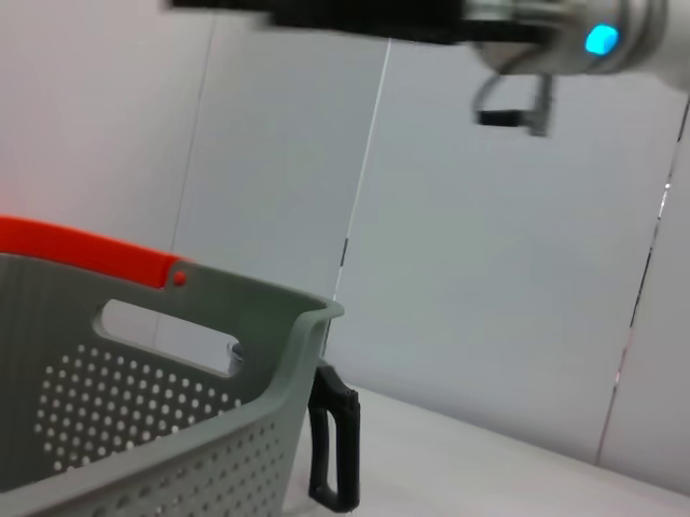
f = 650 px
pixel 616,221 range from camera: 82 centimeters
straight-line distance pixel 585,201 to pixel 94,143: 60 centimeters
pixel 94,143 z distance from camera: 50 centimeters
